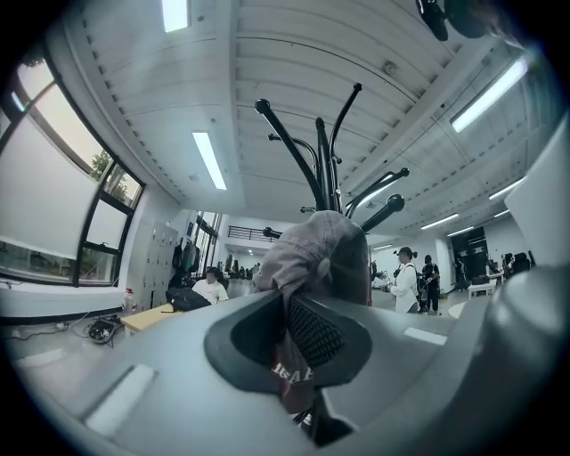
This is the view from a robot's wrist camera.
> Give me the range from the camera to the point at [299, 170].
85.0 in
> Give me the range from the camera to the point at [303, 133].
57.7 in
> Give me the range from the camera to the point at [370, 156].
63.3 in
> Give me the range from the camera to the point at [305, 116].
49.0 in
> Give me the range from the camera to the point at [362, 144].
58.5 in
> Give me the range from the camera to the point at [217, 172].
68.4 in
